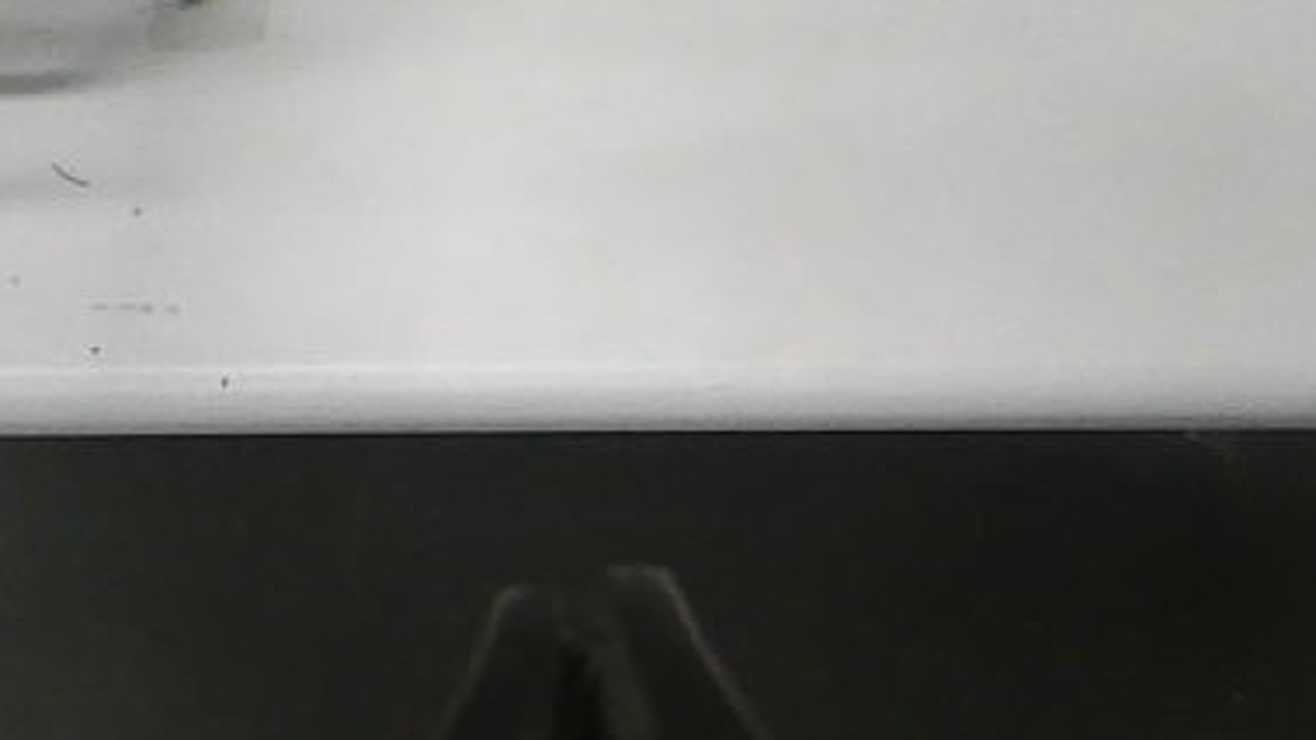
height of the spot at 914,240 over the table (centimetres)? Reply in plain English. Measured up from the table, the spot at 914,240 is at 0.0 cm.
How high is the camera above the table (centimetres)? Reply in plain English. The camera is 35.3 cm above the table.
